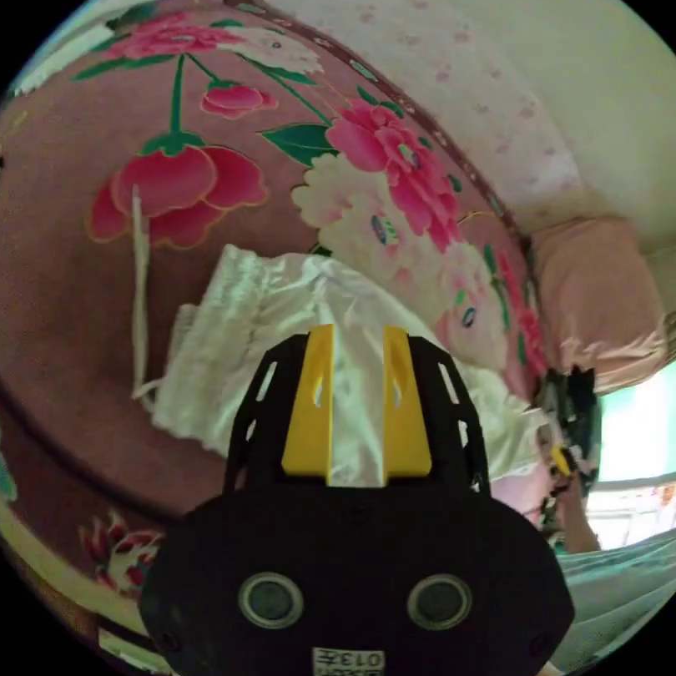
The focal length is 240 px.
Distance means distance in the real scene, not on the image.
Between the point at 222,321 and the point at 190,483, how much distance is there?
0.542 feet

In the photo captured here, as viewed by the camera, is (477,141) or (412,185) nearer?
(412,185)

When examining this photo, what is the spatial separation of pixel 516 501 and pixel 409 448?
0.90m

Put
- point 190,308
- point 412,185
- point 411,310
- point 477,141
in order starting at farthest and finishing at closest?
point 477,141 > point 412,185 > point 411,310 > point 190,308

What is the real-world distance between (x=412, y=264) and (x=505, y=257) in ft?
2.59

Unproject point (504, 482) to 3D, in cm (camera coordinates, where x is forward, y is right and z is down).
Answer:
(49.4, 46.7, 42.4)

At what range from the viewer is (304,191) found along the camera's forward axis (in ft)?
1.08

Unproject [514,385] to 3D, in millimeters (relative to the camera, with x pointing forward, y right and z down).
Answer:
(635, 580, 165)

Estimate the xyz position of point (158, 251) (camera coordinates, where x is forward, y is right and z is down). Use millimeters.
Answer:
(203, -197, -90)

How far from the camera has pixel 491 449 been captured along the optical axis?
450mm

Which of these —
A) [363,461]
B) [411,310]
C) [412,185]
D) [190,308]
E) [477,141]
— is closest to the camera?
[190,308]

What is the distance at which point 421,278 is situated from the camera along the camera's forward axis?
448mm

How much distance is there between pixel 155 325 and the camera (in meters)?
0.19

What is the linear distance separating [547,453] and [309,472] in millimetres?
1249

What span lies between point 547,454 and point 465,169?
4.725 ft

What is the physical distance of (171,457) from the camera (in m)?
0.18

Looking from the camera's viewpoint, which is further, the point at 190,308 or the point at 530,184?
the point at 530,184

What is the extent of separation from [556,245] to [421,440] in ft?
5.88

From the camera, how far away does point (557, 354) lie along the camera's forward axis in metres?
0.94

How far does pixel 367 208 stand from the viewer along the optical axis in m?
0.40

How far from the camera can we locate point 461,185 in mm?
787

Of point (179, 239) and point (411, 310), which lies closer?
point (179, 239)

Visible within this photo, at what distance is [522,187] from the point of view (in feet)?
3.26
